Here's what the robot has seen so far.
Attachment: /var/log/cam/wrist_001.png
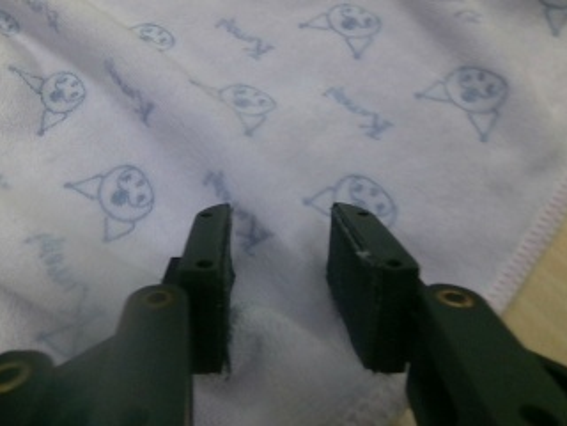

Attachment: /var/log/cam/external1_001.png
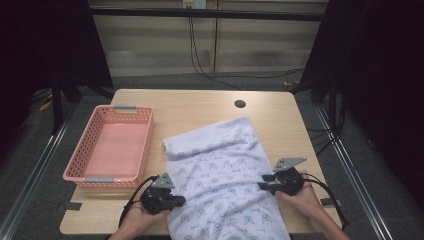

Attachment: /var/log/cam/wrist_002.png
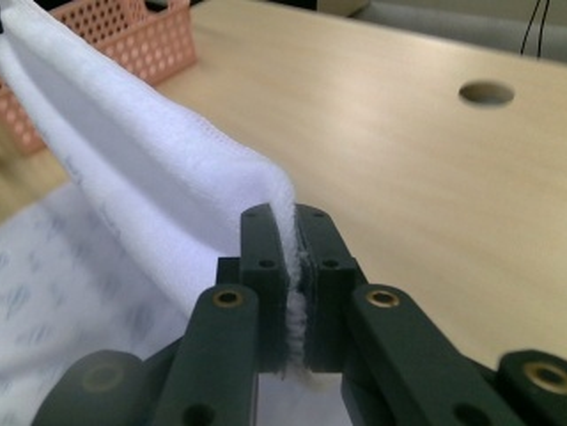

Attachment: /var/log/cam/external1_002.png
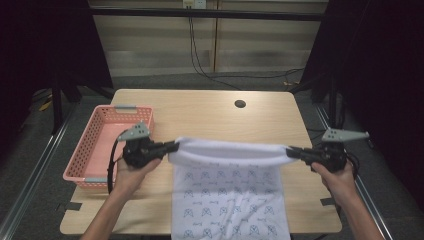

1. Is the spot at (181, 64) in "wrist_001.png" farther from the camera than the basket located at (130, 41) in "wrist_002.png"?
No
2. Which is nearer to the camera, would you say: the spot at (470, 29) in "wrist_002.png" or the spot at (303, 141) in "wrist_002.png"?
The spot at (303, 141) in "wrist_002.png"
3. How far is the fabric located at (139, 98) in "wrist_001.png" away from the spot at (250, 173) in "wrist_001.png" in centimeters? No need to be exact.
Around 6 centimetres
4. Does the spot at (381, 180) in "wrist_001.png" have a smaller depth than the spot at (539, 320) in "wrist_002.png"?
Yes
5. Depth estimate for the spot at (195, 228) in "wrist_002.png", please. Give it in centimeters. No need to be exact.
Around 15 centimetres
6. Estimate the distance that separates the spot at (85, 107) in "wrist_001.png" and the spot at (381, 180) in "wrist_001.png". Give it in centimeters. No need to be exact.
Around 12 centimetres
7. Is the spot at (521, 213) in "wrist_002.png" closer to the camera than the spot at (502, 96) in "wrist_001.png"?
No
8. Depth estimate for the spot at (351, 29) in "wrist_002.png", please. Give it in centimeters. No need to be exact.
Around 55 centimetres
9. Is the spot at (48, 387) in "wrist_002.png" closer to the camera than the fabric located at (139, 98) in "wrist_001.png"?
No
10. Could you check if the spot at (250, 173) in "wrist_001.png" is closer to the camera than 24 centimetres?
Yes
